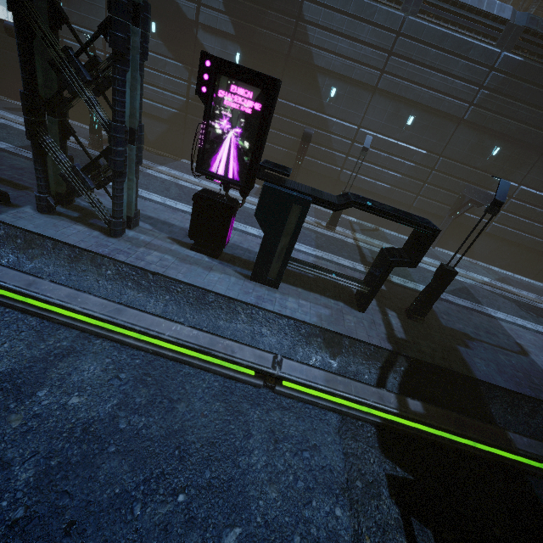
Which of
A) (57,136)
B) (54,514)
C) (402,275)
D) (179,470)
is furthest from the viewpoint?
(402,275)

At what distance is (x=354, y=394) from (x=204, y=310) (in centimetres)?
505

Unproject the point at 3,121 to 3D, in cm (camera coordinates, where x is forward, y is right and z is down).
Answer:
(1606, -1584, -886)

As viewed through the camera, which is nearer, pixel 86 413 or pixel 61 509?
pixel 61 509

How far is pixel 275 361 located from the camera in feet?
25.1

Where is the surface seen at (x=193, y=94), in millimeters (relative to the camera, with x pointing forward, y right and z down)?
(18891, -5402, -12308)

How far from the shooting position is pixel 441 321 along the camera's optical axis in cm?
1162

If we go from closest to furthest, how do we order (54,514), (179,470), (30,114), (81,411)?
1. (54,514)
2. (179,470)
3. (81,411)
4. (30,114)

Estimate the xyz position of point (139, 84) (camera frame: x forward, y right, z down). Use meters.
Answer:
(7.99, -3.88, -5.50)

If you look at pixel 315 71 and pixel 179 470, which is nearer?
pixel 179 470

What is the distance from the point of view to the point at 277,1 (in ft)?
52.5

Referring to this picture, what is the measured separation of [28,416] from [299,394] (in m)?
6.04

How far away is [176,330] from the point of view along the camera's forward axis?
24.3ft

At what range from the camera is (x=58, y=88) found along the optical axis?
8383 millimetres

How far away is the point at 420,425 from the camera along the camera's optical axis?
25.6 ft

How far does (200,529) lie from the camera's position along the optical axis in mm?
4805

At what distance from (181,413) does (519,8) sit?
45.5 meters

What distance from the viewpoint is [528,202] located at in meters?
19.4

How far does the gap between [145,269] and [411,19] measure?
65.9ft

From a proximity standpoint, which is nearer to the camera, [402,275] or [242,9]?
[402,275]

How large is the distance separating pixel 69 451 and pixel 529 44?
27.3 m

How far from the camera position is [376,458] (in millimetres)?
6848

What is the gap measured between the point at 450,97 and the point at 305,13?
1032 centimetres
